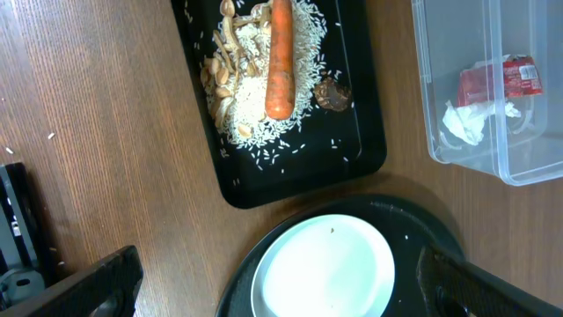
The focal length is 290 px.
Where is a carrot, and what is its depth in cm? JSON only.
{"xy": [281, 61], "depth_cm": 27.7}
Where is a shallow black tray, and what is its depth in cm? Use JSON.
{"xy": [290, 176], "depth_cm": 33.7}
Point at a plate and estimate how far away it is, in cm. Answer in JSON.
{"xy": [325, 269], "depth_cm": 36.5}
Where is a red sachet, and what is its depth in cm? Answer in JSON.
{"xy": [522, 78], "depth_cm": 35.7}
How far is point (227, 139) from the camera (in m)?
0.31
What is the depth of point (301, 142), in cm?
33.4
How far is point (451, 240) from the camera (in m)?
0.40
